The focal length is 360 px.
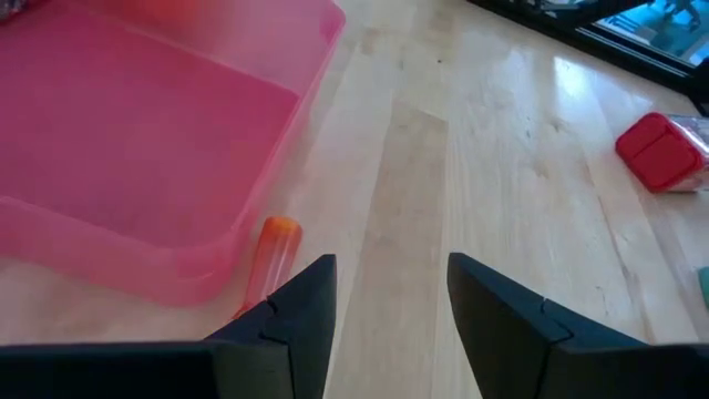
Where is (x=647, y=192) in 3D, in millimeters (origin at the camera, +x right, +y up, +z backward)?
(267, 10, -326)

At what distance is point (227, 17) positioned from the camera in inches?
9.55

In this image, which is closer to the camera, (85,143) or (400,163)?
(85,143)

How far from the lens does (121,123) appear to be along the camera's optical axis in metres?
0.20

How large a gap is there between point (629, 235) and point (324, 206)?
24.6 cm

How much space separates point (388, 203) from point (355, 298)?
0.07 m

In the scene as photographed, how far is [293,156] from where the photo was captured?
22.5 cm

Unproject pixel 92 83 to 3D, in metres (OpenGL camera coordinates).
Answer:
(-0.157, 0.071, -0.210)

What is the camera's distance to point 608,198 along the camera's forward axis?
30.2 centimetres

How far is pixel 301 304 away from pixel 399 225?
0.492 feet

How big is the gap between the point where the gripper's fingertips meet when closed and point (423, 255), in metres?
0.10

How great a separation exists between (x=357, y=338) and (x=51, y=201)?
15.5 centimetres

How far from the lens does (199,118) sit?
220 millimetres

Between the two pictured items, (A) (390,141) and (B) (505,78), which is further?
(B) (505,78)

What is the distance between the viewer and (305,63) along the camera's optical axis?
255mm

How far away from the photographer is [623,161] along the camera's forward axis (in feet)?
1.14

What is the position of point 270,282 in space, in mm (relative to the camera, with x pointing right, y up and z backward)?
(-42, -38, -172)

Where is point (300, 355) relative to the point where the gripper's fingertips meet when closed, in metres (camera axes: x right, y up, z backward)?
(-0.020, -0.009, 0.044)

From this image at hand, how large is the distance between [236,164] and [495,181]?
0.19m

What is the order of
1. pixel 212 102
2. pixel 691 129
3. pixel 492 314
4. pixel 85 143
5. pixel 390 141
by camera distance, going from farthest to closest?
pixel 691 129 > pixel 390 141 > pixel 212 102 > pixel 85 143 > pixel 492 314

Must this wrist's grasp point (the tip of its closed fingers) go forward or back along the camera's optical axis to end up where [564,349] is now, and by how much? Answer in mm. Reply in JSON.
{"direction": "back", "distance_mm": 54}

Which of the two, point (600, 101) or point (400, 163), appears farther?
point (600, 101)

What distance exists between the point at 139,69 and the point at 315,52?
11.4 cm

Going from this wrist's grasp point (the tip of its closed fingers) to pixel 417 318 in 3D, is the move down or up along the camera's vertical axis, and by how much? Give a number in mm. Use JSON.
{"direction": "down", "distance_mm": 41}

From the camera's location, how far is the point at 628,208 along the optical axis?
0.30m

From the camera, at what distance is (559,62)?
1.464ft

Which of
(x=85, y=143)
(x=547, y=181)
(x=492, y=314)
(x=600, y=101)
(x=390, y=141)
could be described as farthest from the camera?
(x=600, y=101)
